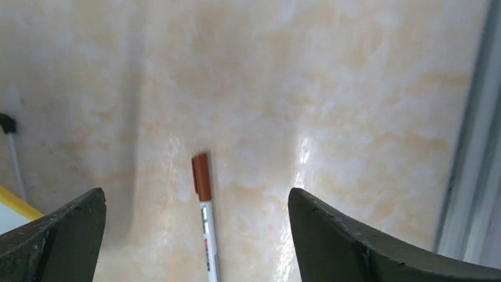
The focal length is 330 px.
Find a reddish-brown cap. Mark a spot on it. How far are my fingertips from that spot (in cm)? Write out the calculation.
Where the fingertips would meet: pixel (197, 195), depth ≈ 14.9 cm
Reddish-brown cap: pixel (200, 159), depth ≈ 29.0 cm
Ahead = object depth - fingertip depth = 29.0 - 14.9 = 14.1 cm
Right of the fingertips ≈ -0.1 cm
Down from the fingertips ≈ -1.2 cm
Straight-line distance = sqrt(ahead^2 + right^2 + down^2) = sqrt(14.1^2 + (-0.1)^2 + (-1.2)^2) = 14.2 cm
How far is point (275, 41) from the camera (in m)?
0.27
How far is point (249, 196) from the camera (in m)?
0.29
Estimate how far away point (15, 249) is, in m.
0.08
